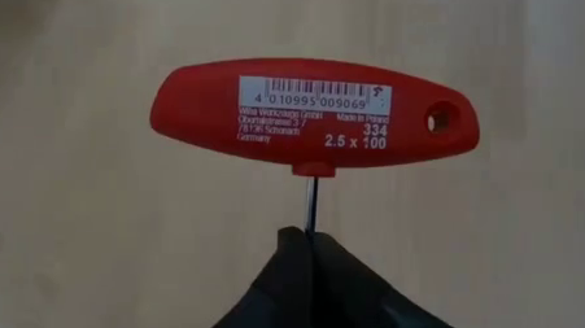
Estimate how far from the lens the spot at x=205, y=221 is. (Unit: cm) 20.5 cm
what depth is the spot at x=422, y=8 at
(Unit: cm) 25.1 cm
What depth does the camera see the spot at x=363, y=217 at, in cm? 20.1 cm
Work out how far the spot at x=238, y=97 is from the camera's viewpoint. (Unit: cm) 9.3 cm
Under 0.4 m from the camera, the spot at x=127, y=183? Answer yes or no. yes
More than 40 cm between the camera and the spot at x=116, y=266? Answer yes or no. no
